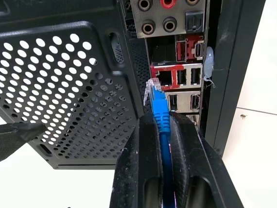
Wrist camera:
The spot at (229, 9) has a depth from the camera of 3.7 in.
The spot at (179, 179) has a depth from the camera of 2.6 in.
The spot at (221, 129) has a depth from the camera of 6.3 in.
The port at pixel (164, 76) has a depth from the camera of 5.1 in.
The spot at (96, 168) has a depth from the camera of 8.7 in.
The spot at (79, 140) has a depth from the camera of 7.3 in.
